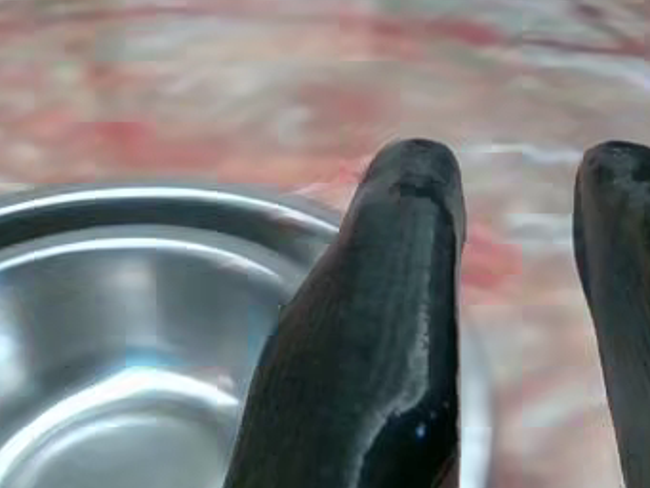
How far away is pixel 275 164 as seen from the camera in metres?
0.361

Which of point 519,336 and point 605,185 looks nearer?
point 605,185

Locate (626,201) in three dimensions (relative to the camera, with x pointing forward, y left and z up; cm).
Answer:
(7.7, -3.1, 0.4)

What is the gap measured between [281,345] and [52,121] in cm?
35.6

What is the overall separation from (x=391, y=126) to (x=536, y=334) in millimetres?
167

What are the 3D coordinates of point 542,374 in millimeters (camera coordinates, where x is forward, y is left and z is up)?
(256, -73, -44)

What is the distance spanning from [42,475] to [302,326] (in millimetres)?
150

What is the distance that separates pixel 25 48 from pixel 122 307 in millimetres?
314

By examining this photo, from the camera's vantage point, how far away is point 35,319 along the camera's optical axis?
0.213m

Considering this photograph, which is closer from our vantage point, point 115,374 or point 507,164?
point 115,374

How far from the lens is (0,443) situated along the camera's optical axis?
0.651ft

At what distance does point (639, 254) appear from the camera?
0.231 ft

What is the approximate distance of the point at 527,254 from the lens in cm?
31.2

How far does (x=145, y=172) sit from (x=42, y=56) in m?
0.161

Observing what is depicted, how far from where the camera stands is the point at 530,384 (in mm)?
252

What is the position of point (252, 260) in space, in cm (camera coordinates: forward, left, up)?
(21.8, 2.0, -0.4)

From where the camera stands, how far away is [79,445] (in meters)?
0.199

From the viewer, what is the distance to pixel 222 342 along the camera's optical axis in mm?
211

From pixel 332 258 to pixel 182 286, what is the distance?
0.495 ft

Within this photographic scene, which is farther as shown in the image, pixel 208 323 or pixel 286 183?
pixel 286 183

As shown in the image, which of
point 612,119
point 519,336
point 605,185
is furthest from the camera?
point 612,119

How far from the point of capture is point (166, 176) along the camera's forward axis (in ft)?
1.142

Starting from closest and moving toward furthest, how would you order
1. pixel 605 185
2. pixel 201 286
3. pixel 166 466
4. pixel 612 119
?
pixel 605 185
pixel 166 466
pixel 201 286
pixel 612 119
